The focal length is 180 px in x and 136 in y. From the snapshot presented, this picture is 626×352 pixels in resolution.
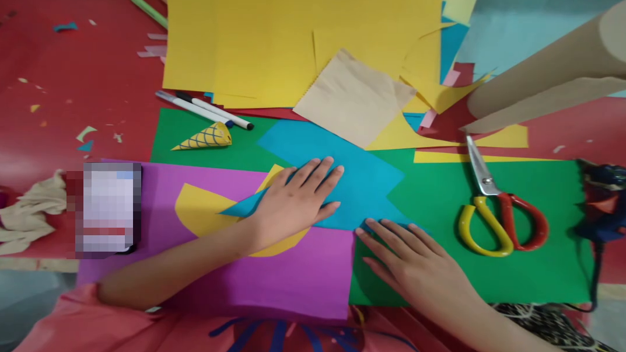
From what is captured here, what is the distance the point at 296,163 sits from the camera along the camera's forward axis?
0.26 meters

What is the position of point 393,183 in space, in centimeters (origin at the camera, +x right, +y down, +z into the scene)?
(11.4, 1.6, 27.2)

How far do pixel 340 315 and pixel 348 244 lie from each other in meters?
0.12

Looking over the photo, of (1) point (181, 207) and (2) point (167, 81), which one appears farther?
(2) point (167, 81)

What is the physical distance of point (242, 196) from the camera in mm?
250

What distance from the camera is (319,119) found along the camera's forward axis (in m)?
0.27

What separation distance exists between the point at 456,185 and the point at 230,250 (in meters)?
0.32

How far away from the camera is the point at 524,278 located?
1.530ft

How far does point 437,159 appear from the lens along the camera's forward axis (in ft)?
0.93

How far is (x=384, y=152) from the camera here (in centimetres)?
27.6

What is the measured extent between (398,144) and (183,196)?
12.68 inches

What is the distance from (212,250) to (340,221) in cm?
16.5

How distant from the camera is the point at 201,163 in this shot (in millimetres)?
258

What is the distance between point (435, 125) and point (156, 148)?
15.99 inches

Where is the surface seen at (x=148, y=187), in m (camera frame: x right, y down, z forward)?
(-0.238, 0.022, 0.243)

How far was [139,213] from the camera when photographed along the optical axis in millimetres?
244

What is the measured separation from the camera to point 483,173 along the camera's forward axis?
277mm

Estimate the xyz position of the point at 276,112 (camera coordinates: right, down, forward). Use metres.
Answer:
(-0.054, -0.118, 0.268)

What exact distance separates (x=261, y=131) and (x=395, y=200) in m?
0.23
